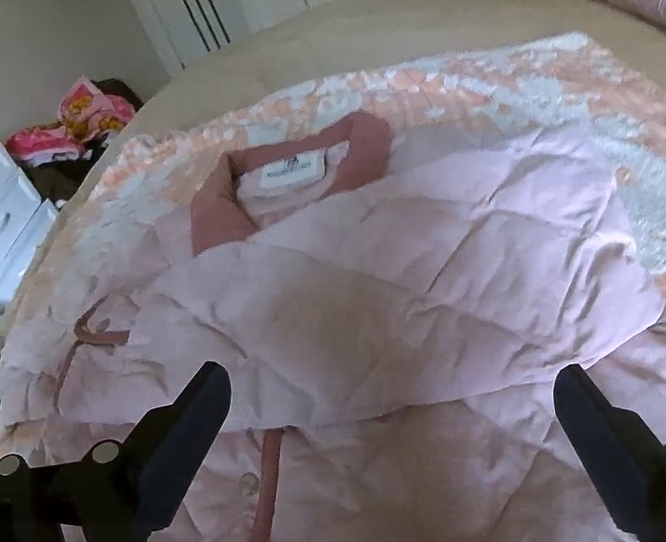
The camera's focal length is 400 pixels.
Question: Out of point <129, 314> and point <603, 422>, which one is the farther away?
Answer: point <129, 314>

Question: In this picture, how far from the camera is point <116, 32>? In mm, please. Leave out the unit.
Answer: 2300

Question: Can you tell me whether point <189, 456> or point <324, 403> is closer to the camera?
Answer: point <189, 456>

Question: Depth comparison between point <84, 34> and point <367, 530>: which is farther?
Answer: point <84, 34>

